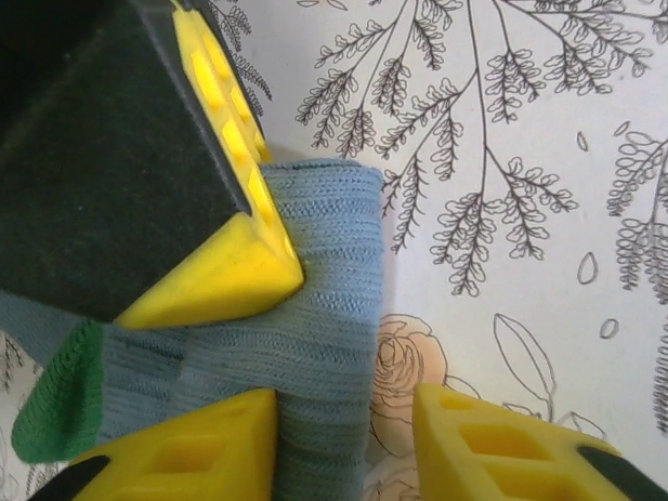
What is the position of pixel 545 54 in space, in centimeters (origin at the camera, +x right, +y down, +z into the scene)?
(5.2, -4.8, 10.3)

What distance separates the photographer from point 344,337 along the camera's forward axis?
0.094 metres

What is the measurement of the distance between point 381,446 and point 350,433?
0.016 m

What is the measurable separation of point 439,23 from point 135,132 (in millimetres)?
91

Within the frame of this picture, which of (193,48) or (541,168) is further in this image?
(541,168)

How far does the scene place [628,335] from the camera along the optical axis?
8.7 cm

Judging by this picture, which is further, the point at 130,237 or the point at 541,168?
the point at 541,168

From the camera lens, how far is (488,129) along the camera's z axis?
0.346 feet

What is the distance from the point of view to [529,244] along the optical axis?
0.321 ft

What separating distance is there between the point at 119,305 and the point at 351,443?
57 millimetres

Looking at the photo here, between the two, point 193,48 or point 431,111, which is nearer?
point 193,48

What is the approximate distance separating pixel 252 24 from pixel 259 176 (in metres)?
0.089

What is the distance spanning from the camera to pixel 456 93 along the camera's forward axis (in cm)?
11.1

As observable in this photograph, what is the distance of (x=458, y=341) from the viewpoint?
0.332ft

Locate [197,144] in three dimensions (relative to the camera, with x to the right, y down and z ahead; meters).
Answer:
(-0.021, -0.016, 0.064)

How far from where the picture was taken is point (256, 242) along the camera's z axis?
7.5 centimetres

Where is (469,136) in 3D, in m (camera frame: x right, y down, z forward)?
(0.035, -0.029, 0.107)

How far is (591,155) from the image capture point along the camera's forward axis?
0.312ft

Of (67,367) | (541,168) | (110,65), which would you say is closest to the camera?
(110,65)

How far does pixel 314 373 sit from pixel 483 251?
1.94 inches

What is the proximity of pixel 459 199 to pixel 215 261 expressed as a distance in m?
0.063

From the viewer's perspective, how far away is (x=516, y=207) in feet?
0.328

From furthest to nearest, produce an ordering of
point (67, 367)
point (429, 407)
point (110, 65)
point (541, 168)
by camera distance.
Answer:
point (67, 367), point (541, 168), point (429, 407), point (110, 65)
